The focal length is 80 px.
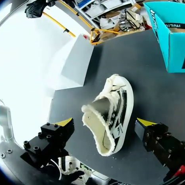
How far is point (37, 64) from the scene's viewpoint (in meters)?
1.187

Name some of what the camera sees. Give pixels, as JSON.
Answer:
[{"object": "open teal cardboard shoebox", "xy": [176, 56]}]

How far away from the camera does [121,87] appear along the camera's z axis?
0.741 feet

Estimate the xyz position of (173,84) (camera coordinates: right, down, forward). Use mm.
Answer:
(237, -24, 158)

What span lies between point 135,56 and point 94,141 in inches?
14.81

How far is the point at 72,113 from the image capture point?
433 mm

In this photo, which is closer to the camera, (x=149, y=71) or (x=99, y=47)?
(x=149, y=71)

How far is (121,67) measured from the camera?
311mm

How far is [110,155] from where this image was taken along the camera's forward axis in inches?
8.85

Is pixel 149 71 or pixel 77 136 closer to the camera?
pixel 149 71

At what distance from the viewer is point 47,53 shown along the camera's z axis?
1.273 m

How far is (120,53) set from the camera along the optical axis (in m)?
0.335

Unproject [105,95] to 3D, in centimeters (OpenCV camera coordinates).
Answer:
(3.4, 0.7, 21.2)

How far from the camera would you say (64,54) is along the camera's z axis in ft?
2.050

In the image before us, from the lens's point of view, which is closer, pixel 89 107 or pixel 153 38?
pixel 89 107

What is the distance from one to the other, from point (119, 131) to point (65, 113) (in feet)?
1.220

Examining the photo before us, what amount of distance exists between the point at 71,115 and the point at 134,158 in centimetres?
36.1

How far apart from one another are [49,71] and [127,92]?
2.097 feet
